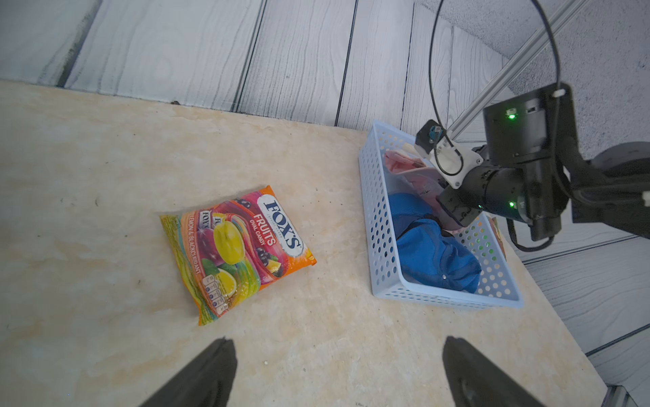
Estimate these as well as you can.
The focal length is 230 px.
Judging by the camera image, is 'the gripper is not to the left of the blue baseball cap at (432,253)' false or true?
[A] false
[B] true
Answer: A
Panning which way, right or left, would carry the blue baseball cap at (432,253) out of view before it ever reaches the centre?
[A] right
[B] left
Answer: B
